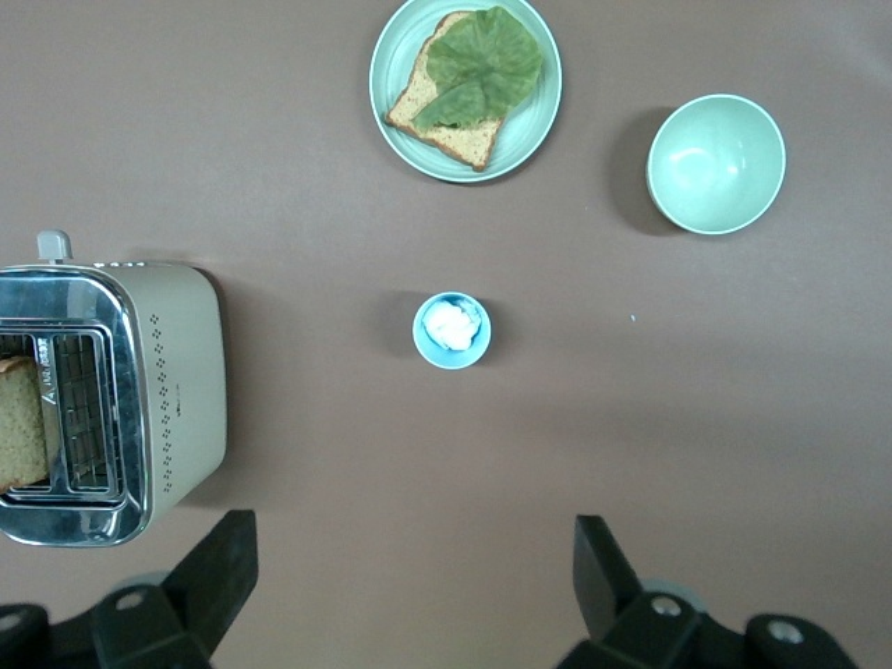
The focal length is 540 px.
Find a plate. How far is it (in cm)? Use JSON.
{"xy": [410, 27], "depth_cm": 56.2}
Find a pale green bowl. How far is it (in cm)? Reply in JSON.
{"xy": [717, 160], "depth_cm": 56.8}
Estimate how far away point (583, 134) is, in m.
0.58
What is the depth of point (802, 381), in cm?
61.4
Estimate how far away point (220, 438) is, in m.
0.61
